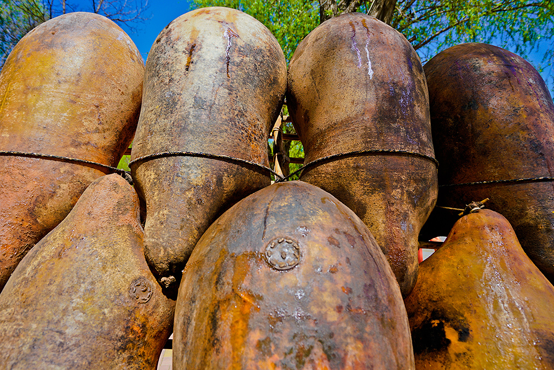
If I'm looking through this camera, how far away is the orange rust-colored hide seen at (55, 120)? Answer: 97.3 centimeters.
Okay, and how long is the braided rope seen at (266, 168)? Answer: 75.0 centimeters.
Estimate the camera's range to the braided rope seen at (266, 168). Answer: 93.3 centimeters.
